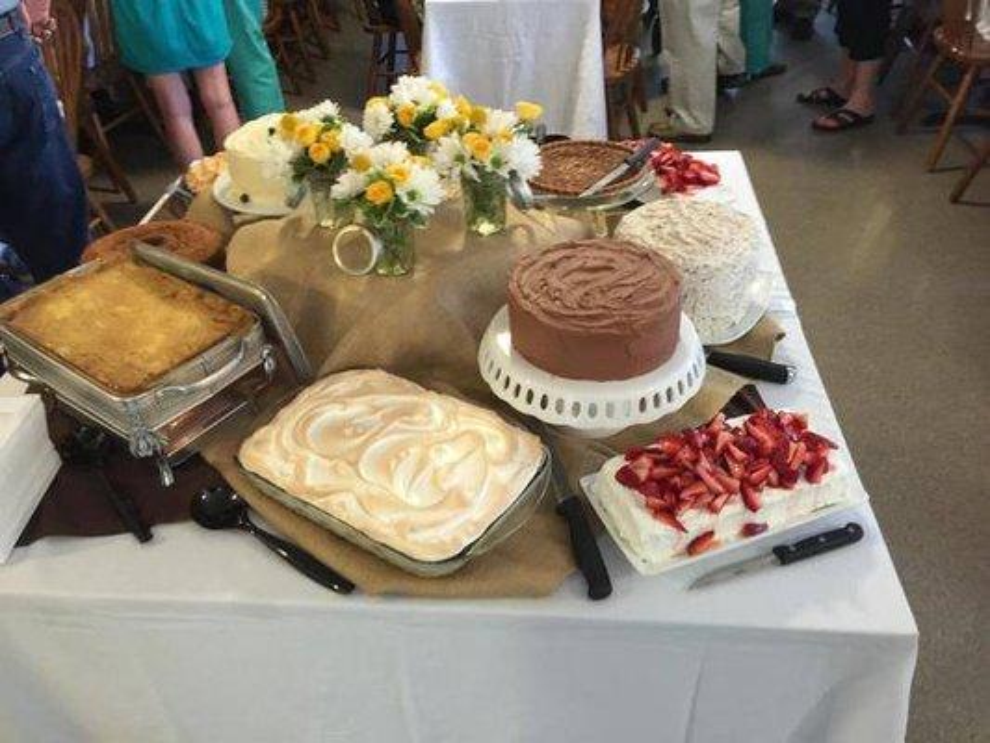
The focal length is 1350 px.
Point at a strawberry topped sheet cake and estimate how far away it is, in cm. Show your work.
Location: (717, 485)
Edge pixels: (600, 515), (838, 456)
Size in the image = √((838 - 600)² + (515 - 456)²) = 245 px
Real size ≈ 29.9 cm
Depth = focal length · real size / size in the image = 1350 · 29.9 / 245 = 164.8 cm
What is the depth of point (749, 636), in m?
1.60
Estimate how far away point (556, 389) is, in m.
1.69
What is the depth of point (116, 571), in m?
1.69
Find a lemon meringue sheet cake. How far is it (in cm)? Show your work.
Location: (394, 459)
Edge pixels: (253, 433), (524, 485)
Size in the image = √((524 - 253)² + (485 - 433)²) = 276 px
Real size ≈ 34.2 cm
Depth = focal length · real size / size in the image = 1350 · 34.2 / 276 = 167.3 cm
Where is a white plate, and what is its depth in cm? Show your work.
Location: (730, 548)
Edge pixels: (619, 548), (868, 496)
Size in the image = √((868 - 619)² + (548 - 496)²) = 254 px
Real size ≈ 31.3 cm
Depth = focal length · real size / size in the image = 1350 · 31.3 / 254 = 166.4 cm
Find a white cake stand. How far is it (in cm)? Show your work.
Location: (587, 394)
Edge pixels: (481, 376), (697, 391)
Size in the image = √((697 - 481)² + (391 - 376)²) = 217 px
Real size ≈ 27.0 cm
Depth = focal length · real size / size in the image = 1350 · 27.0 / 217 = 168.0 cm
